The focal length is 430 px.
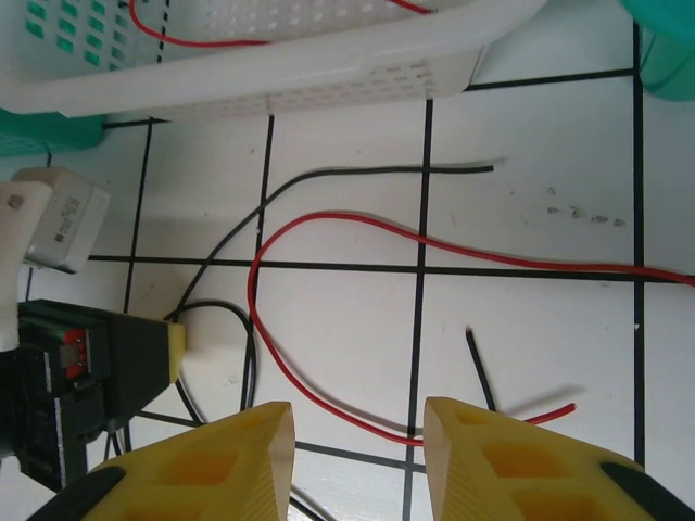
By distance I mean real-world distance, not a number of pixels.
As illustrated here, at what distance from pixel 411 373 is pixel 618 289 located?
105 mm

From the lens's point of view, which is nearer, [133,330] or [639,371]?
[639,371]

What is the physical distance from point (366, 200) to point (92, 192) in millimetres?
136

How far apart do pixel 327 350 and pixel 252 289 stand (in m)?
0.060

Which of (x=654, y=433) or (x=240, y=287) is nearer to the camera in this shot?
(x=654, y=433)

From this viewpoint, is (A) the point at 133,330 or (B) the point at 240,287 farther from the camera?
(B) the point at 240,287

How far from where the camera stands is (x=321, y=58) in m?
0.142

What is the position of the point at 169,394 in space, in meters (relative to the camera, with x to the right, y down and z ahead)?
(-0.112, 0.082, 0.269)

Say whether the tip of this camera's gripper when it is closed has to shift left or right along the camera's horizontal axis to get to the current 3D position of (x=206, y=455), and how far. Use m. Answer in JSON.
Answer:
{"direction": "left", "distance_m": 0.025}

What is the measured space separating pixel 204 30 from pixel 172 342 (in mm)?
212

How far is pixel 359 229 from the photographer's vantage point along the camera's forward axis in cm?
24.1

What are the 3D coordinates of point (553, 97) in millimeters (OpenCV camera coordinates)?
(104, -85, 215)

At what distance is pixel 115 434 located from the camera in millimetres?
278

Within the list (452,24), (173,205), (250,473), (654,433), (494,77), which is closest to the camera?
(250,473)

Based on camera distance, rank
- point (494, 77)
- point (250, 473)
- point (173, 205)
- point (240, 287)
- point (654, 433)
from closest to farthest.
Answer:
point (250, 473) < point (654, 433) < point (494, 77) < point (240, 287) < point (173, 205)

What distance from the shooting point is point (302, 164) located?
259 mm

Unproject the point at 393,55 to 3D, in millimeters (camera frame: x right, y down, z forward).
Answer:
(15, -66, 135)

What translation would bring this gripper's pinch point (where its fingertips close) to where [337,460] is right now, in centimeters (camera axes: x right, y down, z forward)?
(-0.7, 7.0, 13.5)

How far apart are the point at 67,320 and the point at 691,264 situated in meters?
0.272

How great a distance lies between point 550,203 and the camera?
210 millimetres

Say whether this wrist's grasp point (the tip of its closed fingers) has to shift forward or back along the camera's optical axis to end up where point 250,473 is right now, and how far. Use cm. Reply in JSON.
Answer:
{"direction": "back", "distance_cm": 3.0}

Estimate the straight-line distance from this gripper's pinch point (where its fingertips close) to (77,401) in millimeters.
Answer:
134

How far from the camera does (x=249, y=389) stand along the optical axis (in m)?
0.250

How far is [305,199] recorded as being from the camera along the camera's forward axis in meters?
0.255

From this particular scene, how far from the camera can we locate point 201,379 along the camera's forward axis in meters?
0.263

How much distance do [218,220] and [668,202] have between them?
242mm

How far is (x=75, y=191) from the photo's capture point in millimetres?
189
